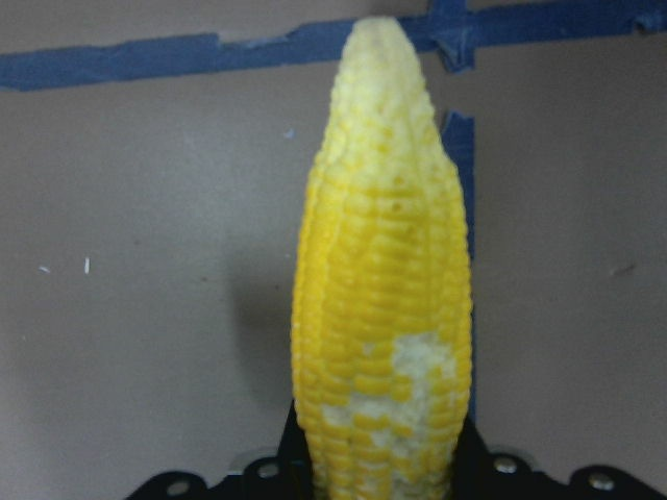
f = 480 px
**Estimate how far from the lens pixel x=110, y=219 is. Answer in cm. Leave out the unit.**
14.5

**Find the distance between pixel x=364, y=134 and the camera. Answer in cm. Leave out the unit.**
9.9

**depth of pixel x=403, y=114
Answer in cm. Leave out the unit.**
9.9

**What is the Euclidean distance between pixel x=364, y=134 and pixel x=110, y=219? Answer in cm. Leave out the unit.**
8.8

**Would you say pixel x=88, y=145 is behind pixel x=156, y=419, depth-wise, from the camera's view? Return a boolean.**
false

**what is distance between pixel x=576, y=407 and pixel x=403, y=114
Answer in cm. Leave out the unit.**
12.6

